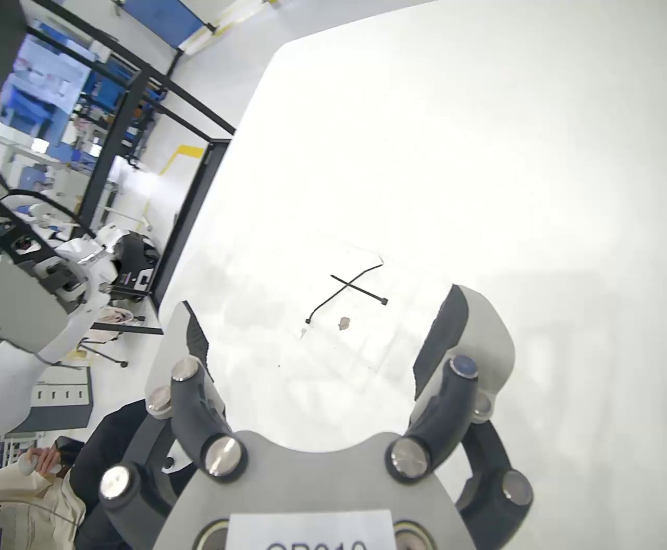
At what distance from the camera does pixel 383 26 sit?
0.285 metres

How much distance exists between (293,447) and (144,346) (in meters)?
2.063

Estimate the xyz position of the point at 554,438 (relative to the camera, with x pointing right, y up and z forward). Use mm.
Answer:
(132, -88, 134)

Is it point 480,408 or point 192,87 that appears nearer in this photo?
point 480,408

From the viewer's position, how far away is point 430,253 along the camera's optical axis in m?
0.200

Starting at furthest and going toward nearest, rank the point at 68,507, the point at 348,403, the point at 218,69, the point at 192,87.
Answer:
1. the point at 192,87
2. the point at 218,69
3. the point at 68,507
4. the point at 348,403

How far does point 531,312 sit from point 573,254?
0.144 feet

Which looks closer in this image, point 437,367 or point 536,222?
point 437,367

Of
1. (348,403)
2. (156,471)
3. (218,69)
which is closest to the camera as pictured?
(156,471)

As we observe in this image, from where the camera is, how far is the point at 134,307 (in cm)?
208.7

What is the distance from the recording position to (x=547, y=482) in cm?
13.2

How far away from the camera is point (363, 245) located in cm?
24.0

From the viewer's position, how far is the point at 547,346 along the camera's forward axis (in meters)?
0.145

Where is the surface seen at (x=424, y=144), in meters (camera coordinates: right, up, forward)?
(0.091, 0.128, 0.221)

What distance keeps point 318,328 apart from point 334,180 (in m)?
0.167

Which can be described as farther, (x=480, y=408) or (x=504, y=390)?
(x=504, y=390)

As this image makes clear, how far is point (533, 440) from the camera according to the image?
0.459 ft

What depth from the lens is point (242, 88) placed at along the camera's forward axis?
6.128 ft

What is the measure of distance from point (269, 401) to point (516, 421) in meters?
0.221

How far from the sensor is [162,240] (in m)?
2.140

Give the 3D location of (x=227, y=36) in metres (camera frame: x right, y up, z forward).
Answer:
(-1.036, 2.638, 2.408)

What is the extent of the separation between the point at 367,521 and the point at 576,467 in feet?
0.525

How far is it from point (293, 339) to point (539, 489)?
0.216m
